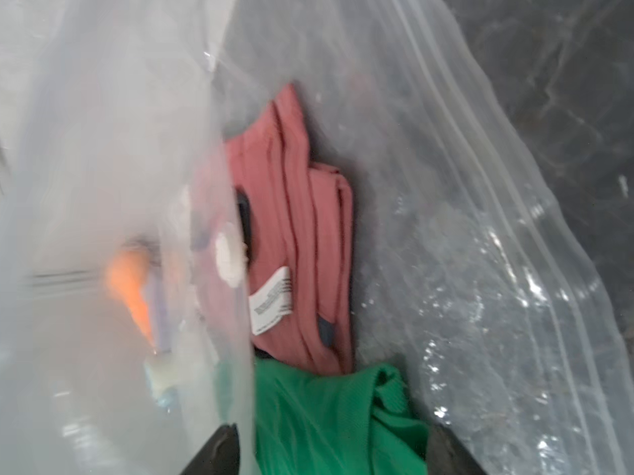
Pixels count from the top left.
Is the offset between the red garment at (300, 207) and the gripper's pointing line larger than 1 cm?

Yep

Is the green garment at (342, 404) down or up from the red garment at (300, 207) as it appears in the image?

Down

